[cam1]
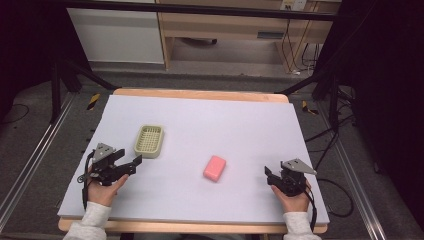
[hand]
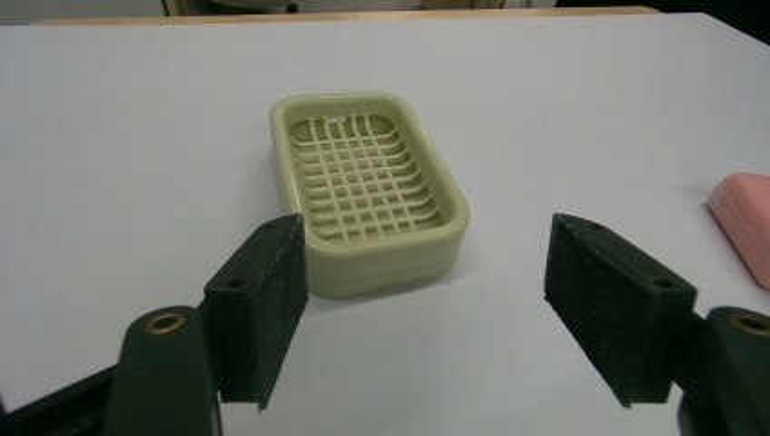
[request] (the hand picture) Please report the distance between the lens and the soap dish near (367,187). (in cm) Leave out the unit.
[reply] 21.7
